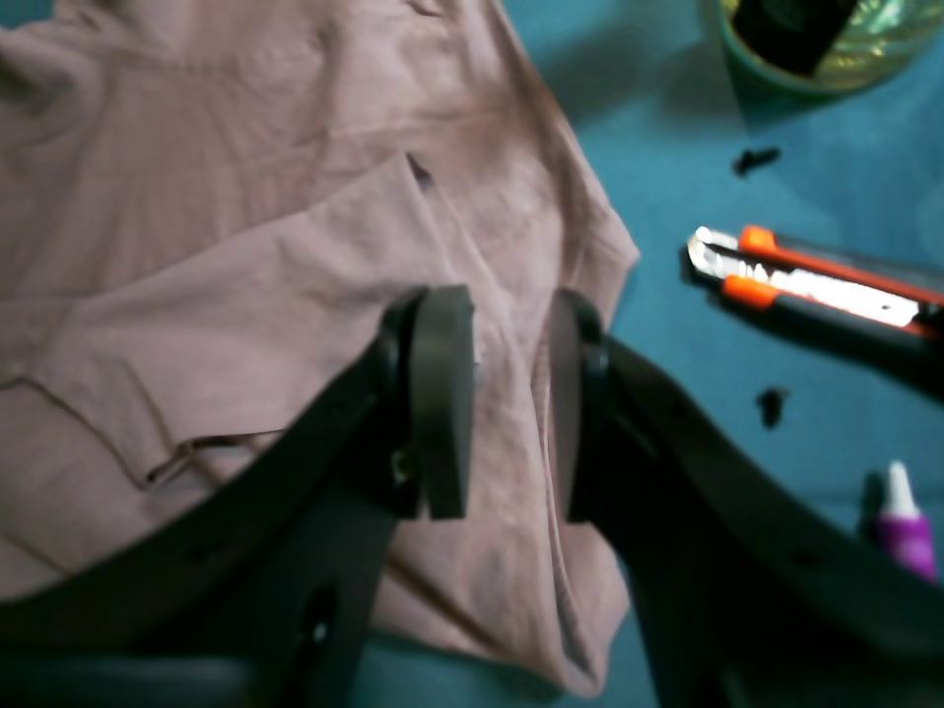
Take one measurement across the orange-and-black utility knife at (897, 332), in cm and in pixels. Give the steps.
Physical size ≈ 4.0 cm
Endpoints: (886, 368), (918, 269)
Size in pixels = √((918 − 886)² + (368 − 269)²) = 104 px
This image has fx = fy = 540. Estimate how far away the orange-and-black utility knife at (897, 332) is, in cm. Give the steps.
Depth = focal length × physical size / size in pixels = 540 × 4.0 / 104 = 20.8 cm
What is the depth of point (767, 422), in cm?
21.5
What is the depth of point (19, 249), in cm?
26.0
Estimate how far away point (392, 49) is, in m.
0.26
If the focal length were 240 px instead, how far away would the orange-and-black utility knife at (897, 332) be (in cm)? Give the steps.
Depth = focal length × physical size / size in pixels = 240 × 4.0 / 104 = 9.2 cm
